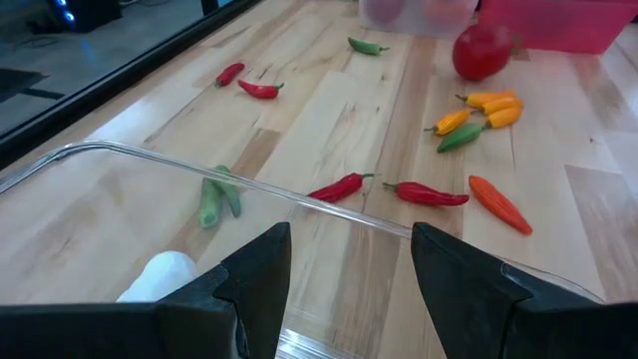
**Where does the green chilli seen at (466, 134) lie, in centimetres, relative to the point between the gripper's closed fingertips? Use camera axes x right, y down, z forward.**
(12.8, -6.6, 20.0)

